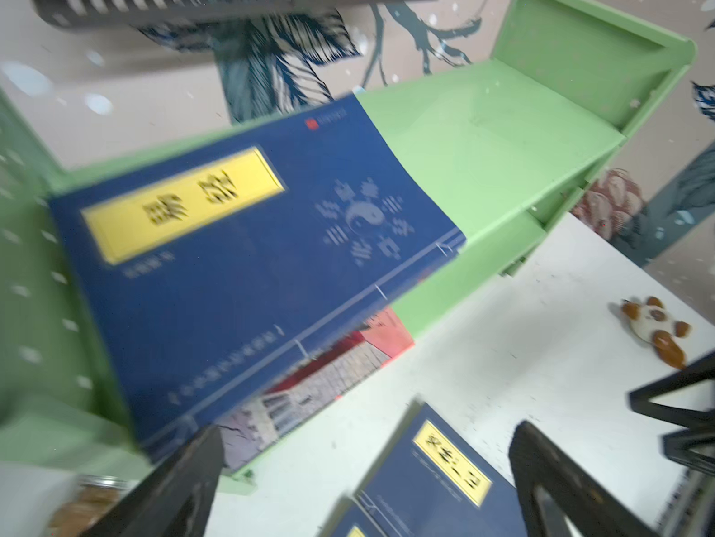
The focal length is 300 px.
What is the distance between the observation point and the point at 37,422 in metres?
0.080

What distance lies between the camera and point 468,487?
36.0cm

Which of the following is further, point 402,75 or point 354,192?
point 402,75

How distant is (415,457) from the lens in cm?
37.5

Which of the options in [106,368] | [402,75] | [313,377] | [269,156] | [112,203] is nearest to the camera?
[106,368]

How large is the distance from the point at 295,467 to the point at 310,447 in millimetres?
24

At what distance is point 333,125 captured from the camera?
0.685 feet

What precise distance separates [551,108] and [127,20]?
42.1 cm

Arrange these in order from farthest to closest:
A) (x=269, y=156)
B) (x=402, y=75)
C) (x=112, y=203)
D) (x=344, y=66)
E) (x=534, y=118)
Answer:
1. (x=402, y=75)
2. (x=344, y=66)
3. (x=534, y=118)
4. (x=269, y=156)
5. (x=112, y=203)

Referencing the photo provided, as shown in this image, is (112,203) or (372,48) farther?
(372,48)

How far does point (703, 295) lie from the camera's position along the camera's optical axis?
1.925ft

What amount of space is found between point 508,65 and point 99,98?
531 millimetres

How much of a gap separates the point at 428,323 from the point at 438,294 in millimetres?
41

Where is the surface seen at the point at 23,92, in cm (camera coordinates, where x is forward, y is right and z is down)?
(34.6, -37.2, -18.4)

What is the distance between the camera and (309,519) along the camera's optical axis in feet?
1.127

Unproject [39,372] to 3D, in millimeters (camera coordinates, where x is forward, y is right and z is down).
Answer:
(106, -106, 32)

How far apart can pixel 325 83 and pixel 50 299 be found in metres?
0.525

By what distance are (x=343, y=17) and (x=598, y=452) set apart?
70.2 centimetres

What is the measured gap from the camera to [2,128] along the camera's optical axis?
174mm

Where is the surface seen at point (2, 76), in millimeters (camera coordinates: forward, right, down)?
(329, -378, -191)

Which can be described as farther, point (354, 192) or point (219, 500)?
point (219, 500)

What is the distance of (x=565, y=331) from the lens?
507 millimetres

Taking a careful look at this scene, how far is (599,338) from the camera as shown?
0.506 m
